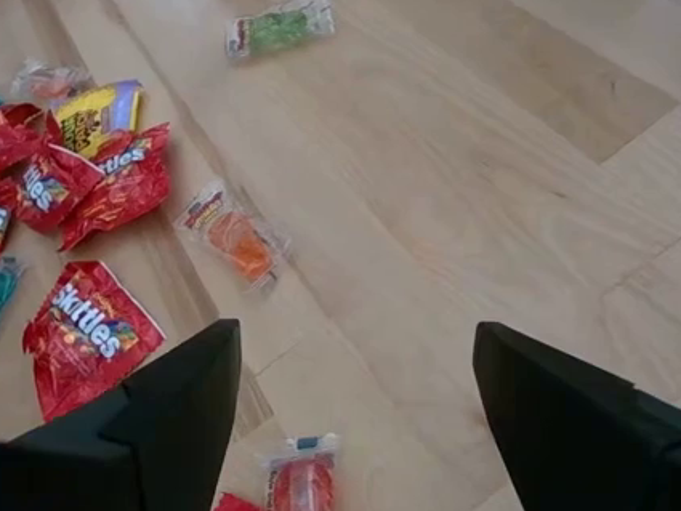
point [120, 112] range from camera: 13.5 inches
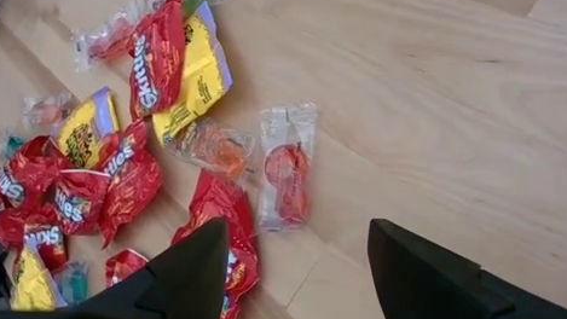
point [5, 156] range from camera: 15.3 inches
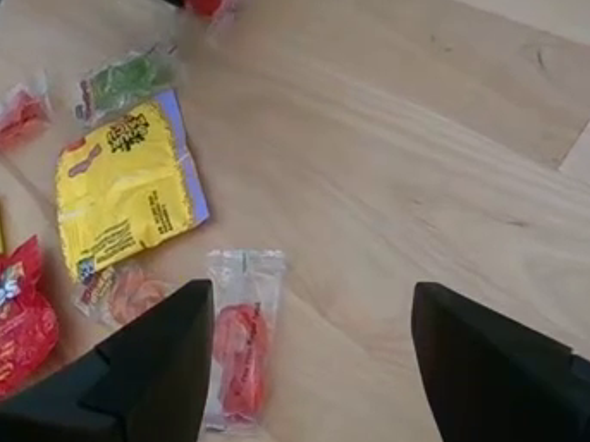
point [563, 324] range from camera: 7.4 inches
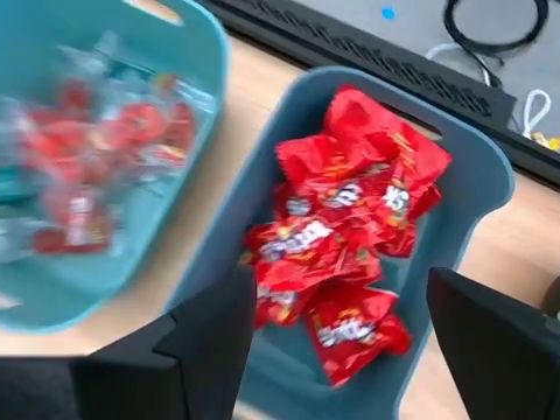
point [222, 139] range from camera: 11.6 inches
